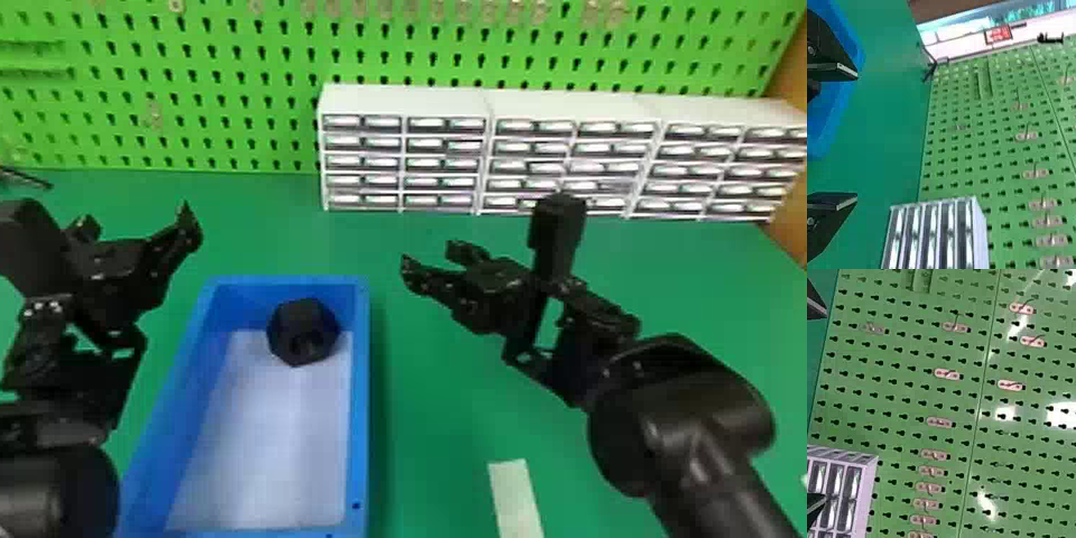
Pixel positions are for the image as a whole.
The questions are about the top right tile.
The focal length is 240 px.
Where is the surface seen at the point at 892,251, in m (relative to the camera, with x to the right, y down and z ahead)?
(-0.107, 0.261, 0.544)

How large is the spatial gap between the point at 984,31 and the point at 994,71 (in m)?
0.66

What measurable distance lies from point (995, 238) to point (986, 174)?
0.20m

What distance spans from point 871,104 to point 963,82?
596mm

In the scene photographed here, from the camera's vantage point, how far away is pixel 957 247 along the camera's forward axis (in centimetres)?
50.9

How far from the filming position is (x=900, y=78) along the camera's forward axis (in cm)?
84.4

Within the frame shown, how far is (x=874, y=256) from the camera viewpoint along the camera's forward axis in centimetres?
53.5

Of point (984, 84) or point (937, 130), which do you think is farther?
point (984, 84)

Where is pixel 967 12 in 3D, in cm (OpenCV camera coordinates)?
(29.2, -133.6, 264.3)

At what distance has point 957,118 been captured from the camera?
98.7 centimetres

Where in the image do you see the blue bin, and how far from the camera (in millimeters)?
(832, 118), 335 millimeters

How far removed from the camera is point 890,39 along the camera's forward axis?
2.709 ft

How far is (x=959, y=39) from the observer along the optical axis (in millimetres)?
1664

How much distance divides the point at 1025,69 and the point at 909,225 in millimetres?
820

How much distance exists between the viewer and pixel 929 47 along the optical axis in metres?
1.72

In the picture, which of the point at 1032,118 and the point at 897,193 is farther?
the point at 1032,118

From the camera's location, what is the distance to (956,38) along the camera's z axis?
66.47 inches

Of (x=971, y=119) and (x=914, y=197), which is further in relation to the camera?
(x=971, y=119)
